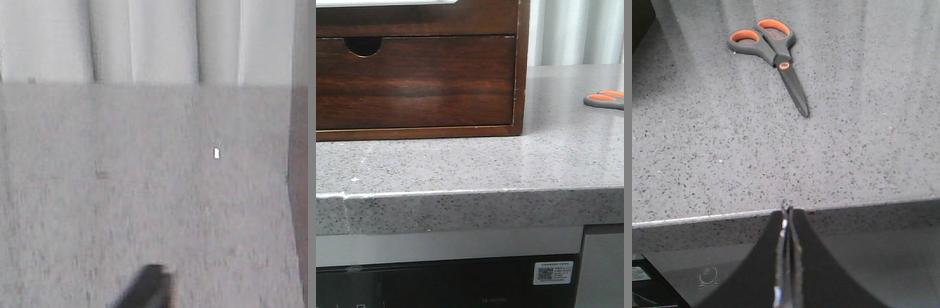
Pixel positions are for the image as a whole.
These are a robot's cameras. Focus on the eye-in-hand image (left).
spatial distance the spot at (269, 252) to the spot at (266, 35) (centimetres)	36.8
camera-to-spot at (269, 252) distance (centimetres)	45.5
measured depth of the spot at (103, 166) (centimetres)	59.8
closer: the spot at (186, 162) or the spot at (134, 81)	spot at (186, 162)
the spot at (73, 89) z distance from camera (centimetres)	79.1
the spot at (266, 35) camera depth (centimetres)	75.7
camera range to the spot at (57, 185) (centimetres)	56.8
